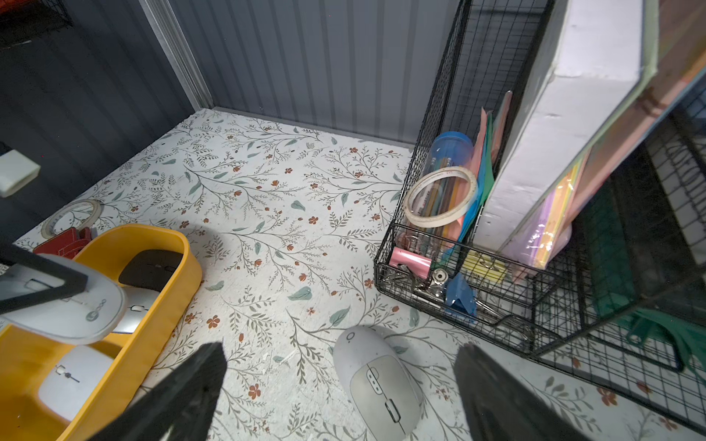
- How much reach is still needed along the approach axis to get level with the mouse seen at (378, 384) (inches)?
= 3.4
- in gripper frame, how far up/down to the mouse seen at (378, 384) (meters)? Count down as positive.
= 0.159
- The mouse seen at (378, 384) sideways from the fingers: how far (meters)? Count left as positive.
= -0.034
